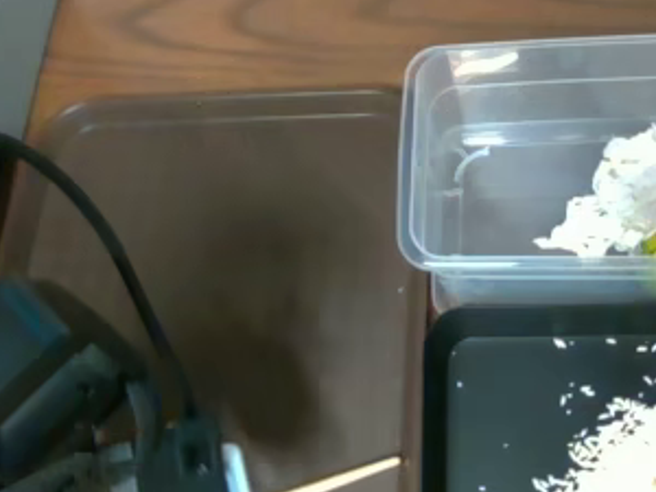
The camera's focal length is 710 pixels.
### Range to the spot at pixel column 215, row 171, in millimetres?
526 millimetres.

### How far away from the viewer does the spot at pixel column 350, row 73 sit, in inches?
20.8 inches.

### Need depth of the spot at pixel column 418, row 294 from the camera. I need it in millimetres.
450 millimetres.

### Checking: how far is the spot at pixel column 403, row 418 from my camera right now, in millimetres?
426 millimetres.

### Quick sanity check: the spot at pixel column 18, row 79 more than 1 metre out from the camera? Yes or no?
No.

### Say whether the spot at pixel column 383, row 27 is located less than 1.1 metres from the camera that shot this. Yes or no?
Yes.

